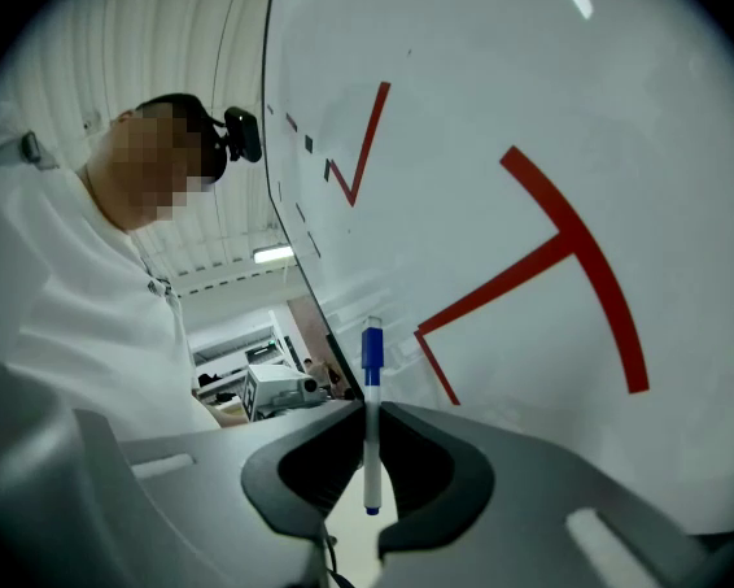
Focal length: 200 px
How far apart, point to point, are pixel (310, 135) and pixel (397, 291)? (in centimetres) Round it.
24cm.

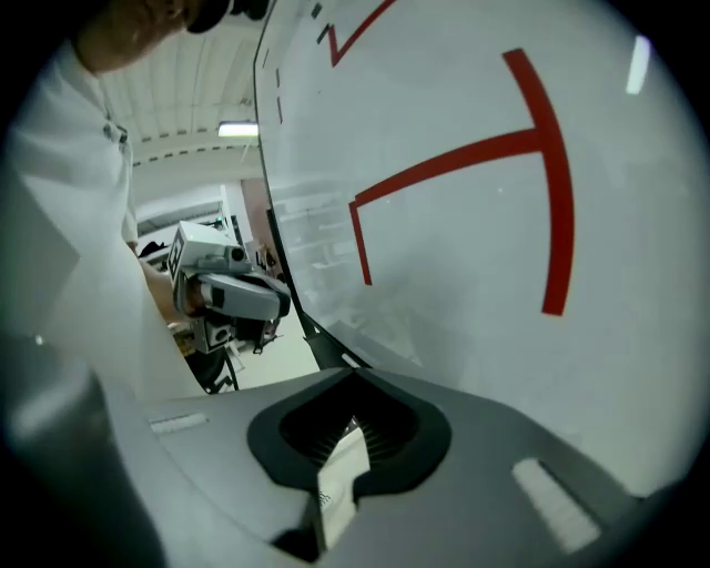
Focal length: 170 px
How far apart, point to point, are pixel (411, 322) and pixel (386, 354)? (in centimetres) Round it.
7cm.

